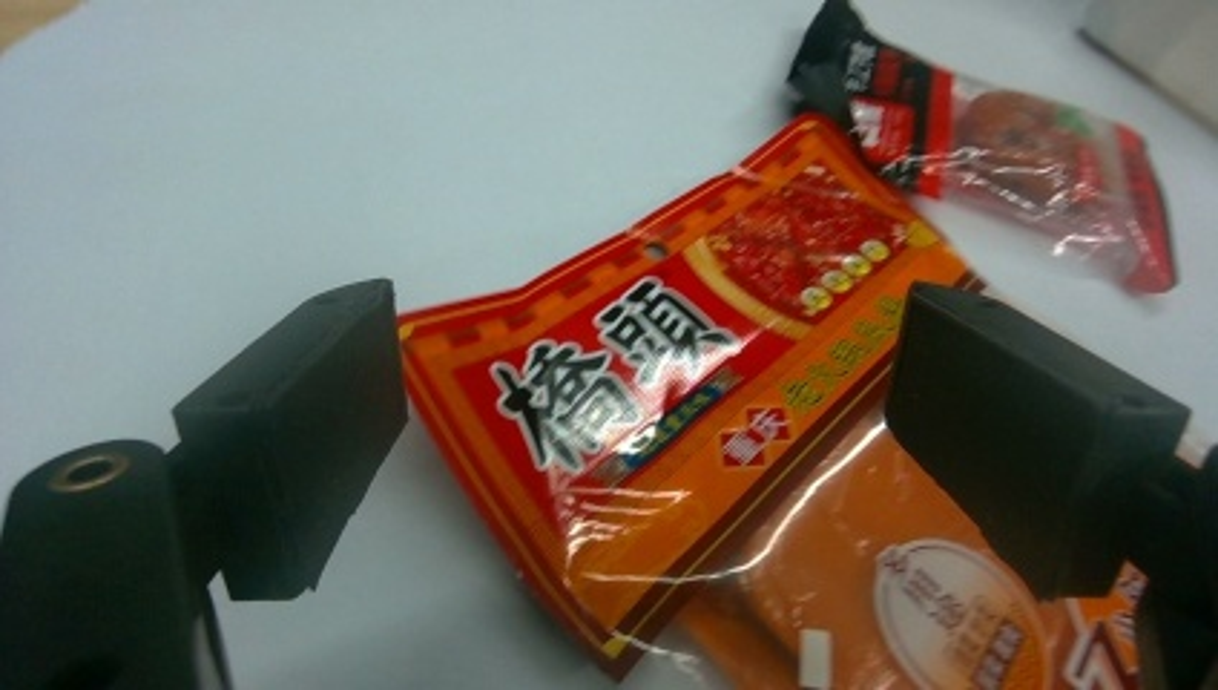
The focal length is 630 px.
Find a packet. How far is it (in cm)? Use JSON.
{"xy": [975, 142], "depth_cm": 23.8}
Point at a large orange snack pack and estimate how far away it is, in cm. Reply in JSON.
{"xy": [647, 392], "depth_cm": 15.8}
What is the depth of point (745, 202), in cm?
21.0
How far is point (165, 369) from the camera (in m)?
0.146
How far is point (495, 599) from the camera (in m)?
0.129
